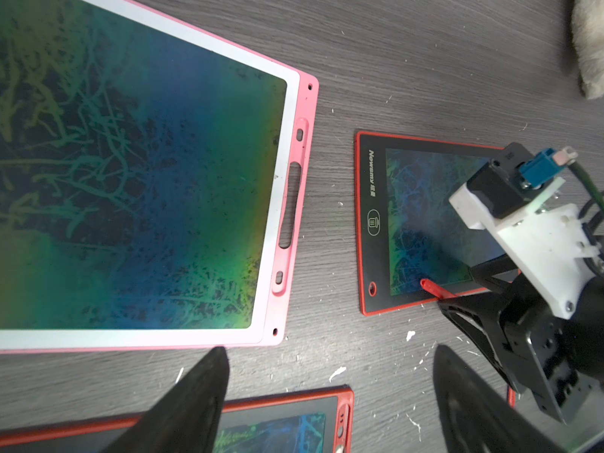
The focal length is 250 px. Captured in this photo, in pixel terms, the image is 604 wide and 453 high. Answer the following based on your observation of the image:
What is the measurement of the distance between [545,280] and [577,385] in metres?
0.07

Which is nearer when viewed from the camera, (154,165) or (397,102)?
(154,165)

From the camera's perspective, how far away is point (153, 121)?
0.524 ft

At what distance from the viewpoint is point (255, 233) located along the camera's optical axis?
17.9 cm

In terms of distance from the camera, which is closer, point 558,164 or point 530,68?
point 558,164

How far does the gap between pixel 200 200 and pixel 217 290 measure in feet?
0.18

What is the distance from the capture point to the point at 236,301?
0.573ft

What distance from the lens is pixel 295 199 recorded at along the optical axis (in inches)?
7.52

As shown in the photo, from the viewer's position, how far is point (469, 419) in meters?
0.07

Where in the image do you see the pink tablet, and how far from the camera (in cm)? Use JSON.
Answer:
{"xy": [293, 117], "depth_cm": 18.8}

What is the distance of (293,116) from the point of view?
0.19 m

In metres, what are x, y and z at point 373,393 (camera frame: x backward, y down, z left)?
(-0.212, 0.131, -0.061)

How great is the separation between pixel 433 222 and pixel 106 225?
9.73 inches

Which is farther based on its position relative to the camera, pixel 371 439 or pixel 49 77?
pixel 371 439

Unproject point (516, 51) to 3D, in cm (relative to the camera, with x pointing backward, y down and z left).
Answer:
(-28.0, -19.8, -25.9)

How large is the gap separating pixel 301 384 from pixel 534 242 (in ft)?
0.58

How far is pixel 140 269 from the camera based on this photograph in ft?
0.52

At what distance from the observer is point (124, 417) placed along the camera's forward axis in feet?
0.52
